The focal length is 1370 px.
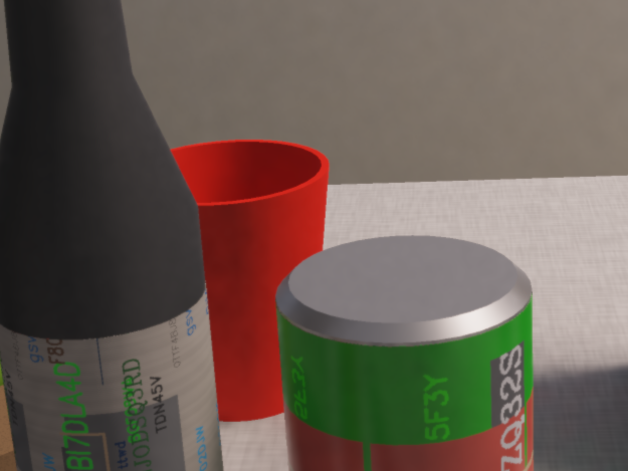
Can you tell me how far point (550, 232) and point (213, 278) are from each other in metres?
0.265

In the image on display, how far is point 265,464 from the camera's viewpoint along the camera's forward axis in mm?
519

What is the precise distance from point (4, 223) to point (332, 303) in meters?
0.092

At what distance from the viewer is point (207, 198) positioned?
585 mm

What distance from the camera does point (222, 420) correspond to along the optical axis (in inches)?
21.74

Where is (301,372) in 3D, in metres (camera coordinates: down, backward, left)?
(0.038, -0.384, 0.003)

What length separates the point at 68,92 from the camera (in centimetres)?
34.8

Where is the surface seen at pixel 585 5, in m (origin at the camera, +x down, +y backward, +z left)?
(-0.484, -2.901, -0.570)

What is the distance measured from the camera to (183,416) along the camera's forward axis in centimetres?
37.6

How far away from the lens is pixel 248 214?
50.9 cm

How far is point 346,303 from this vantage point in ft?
1.249

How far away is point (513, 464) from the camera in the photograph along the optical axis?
39.2cm

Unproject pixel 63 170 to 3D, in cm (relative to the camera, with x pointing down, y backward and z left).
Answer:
(-1.7, -34.8, 6.4)

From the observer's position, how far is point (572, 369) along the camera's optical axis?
1.897ft

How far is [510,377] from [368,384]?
1.63 inches
